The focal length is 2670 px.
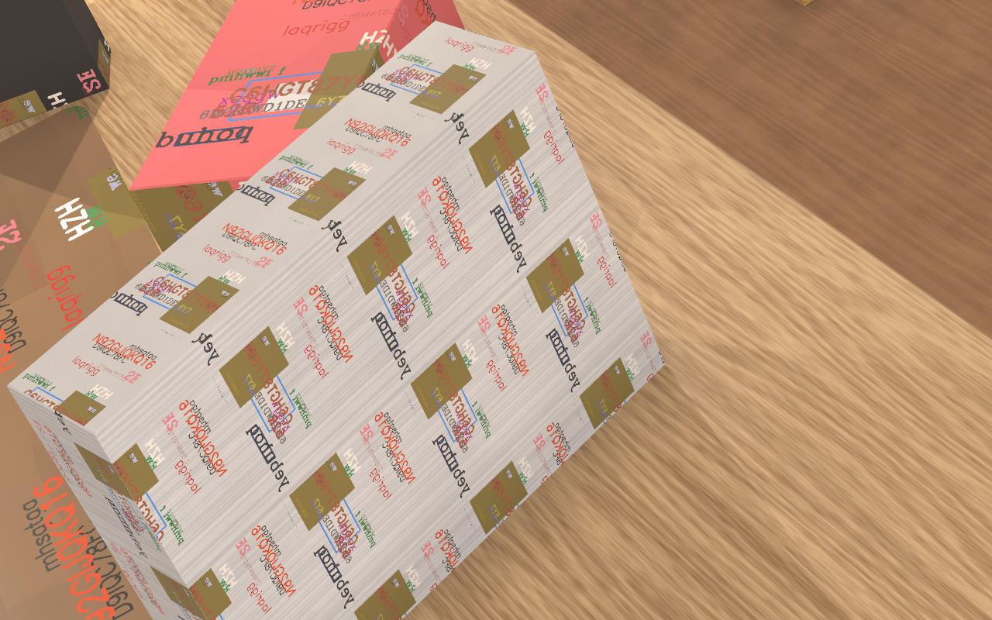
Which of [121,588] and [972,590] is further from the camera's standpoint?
[121,588]

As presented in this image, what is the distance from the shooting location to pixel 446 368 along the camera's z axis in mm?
1016

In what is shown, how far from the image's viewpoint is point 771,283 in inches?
43.90

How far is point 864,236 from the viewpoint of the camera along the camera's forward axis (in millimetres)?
2516

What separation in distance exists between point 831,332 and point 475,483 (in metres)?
0.159

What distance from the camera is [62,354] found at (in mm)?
958

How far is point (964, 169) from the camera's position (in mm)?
2540

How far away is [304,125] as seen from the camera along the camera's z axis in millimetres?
1212

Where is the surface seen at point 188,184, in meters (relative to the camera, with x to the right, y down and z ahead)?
(-0.139, -0.057, 1.210)

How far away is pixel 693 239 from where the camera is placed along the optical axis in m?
1.156

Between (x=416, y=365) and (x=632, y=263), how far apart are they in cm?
18.1

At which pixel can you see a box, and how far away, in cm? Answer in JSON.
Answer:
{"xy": [353, 353], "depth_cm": 98.3}

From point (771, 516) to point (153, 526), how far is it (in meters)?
0.236

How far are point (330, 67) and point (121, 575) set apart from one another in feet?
0.879

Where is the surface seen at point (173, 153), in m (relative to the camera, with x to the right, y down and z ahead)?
(-0.149, -0.072, 1.233)

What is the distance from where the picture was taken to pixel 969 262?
2437mm

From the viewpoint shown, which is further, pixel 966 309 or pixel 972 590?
pixel 966 309
